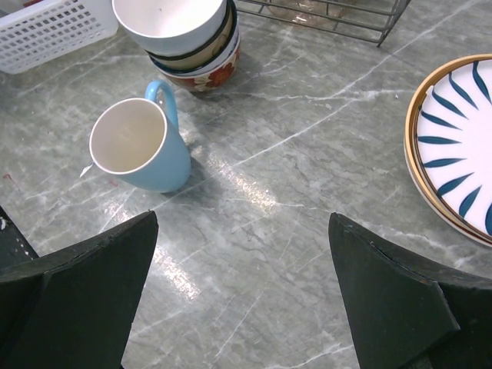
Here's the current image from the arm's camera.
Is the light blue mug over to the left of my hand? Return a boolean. True
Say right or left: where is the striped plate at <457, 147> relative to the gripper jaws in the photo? right
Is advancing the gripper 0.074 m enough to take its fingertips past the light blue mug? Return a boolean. False
